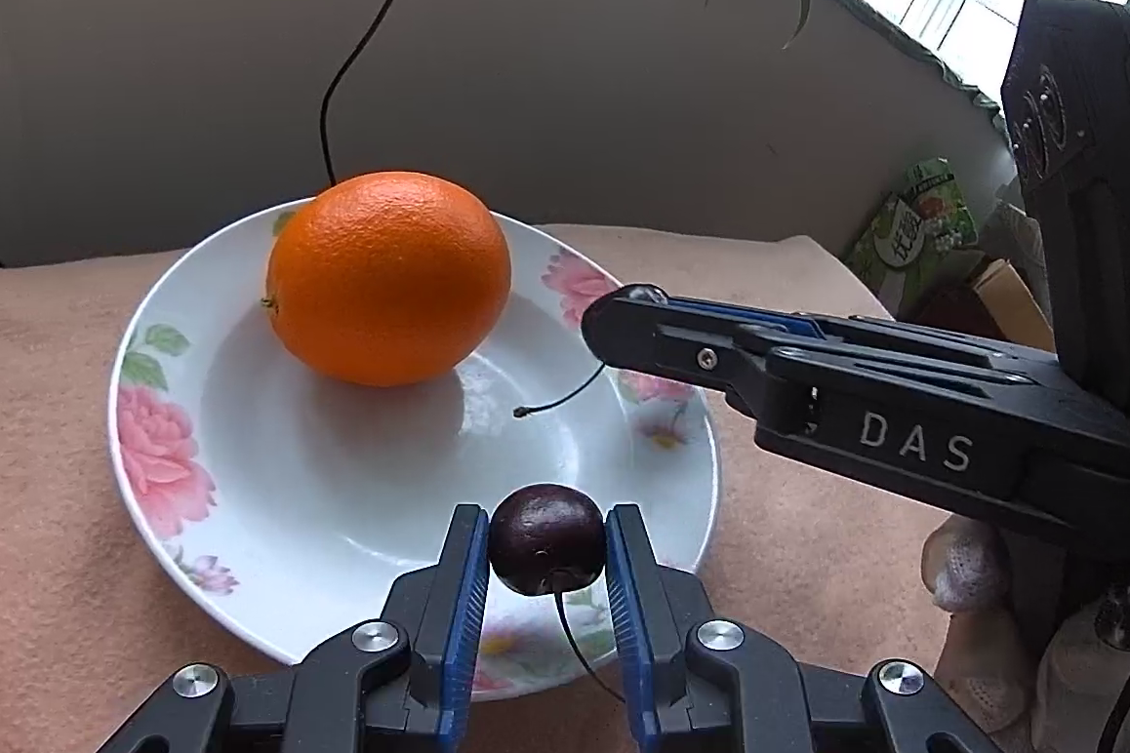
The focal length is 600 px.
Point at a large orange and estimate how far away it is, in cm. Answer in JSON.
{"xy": [388, 277], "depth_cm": 15.1}
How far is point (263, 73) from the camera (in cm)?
28.2
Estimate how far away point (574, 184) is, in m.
0.46
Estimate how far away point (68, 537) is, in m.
0.12
